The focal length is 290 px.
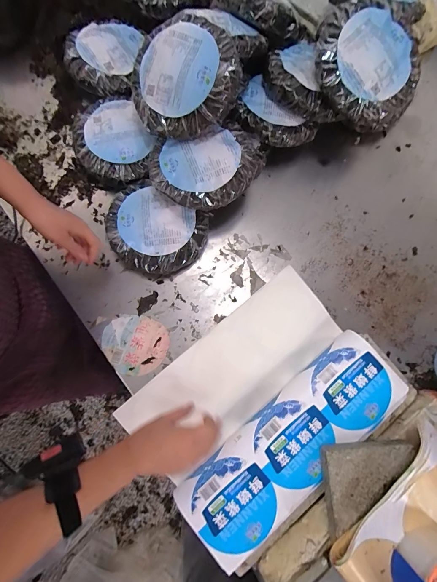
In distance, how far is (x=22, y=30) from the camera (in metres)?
0.67

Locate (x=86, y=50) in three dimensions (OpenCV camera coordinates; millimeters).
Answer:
(-283, -518, 617)

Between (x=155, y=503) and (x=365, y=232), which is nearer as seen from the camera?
(x=365, y=232)

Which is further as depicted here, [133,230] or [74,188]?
[74,188]

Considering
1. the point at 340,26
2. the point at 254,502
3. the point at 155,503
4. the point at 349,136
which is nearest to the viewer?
the point at 254,502

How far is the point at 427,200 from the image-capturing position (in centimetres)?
65.2

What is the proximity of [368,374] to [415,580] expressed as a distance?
27.3 cm

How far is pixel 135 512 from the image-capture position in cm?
110.8

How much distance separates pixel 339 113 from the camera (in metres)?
0.57

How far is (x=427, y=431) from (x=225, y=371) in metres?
0.34

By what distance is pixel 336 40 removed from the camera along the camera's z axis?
521mm

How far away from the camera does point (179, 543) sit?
106.1 centimetres

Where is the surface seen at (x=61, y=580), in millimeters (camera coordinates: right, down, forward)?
(-560, 1037, 1028)

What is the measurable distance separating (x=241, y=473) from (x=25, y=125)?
847 mm

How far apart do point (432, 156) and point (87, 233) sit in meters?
0.79

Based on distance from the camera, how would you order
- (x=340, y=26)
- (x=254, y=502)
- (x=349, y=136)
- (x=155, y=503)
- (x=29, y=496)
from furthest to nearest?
(x=155, y=503) → (x=349, y=136) → (x=340, y=26) → (x=254, y=502) → (x=29, y=496)

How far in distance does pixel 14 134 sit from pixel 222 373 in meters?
0.70

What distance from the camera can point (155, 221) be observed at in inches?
22.33

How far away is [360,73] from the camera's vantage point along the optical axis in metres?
0.53

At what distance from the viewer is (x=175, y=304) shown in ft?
1.92

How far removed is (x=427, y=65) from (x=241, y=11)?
0.54 metres

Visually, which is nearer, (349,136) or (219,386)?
(219,386)

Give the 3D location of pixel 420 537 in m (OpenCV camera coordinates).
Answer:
(0.294, 0.358, 0.418)
